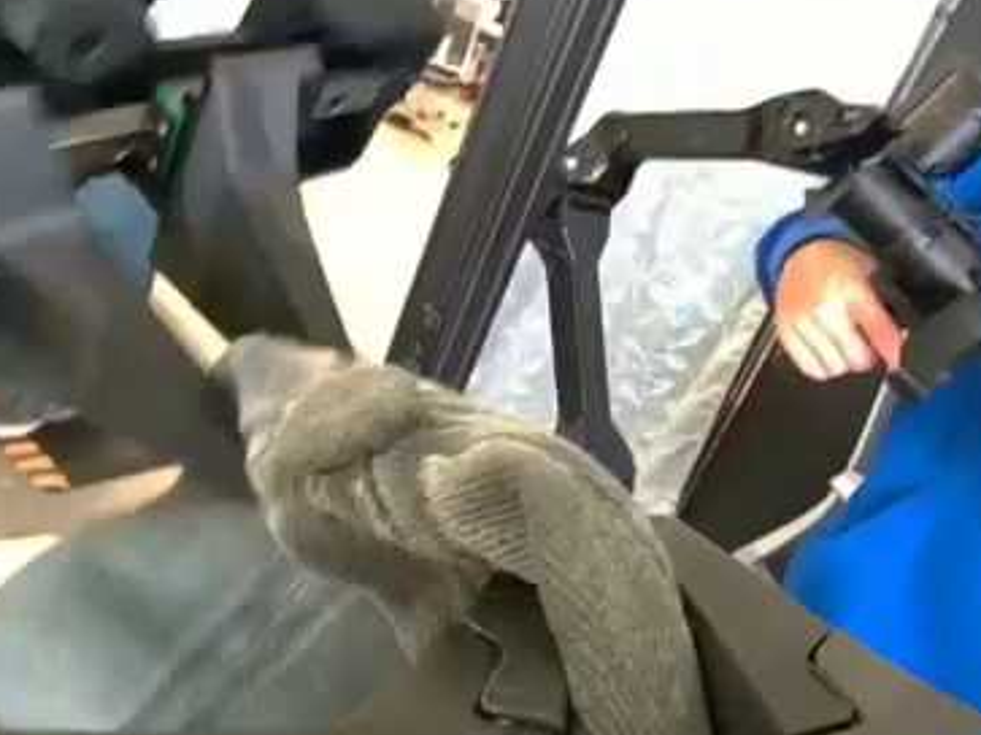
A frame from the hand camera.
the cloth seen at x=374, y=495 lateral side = left
